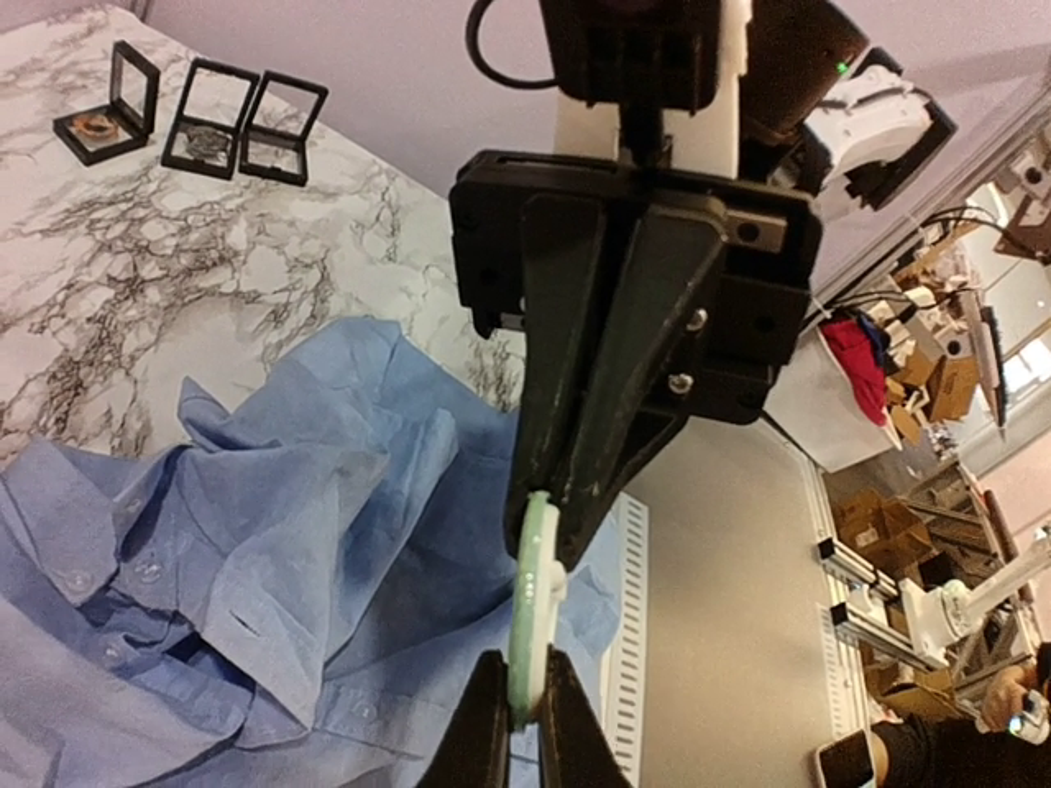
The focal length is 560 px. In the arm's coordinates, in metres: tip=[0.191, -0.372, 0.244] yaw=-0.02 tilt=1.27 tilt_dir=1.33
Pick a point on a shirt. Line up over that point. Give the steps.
Shirt: pixel (265, 603)
Going straight down, the gripper lands at: (309, 732)
Gap right in the picture ~ -0.032 m
Gap up in the picture ~ 0.038 m
Picture right, in the arm's axes = (cos(yaw), sin(yaw)) = (cos(-0.02), sin(-0.02)) = (1.000, -0.020)
Picture up, in the arm's axes = (-sin(yaw), cos(yaw)) = (0.020, 1.000)
Move = gap right * picture right + gap up * picture up = -0.032 * (1.000, -0.020) + 0.038 * (0.020, 1.000) = (-0.031, 0.039) m
Goal = tip + move = (0.191, -0.372) + (-0.031, 0.039) = (0.160, -0.333) m
Length of the move = sqrt((-0.031)**2 + 0.039**2) = 0.050 m
Lined up before the move (within 0.02 m)? 0.050 >= 0.02, so no
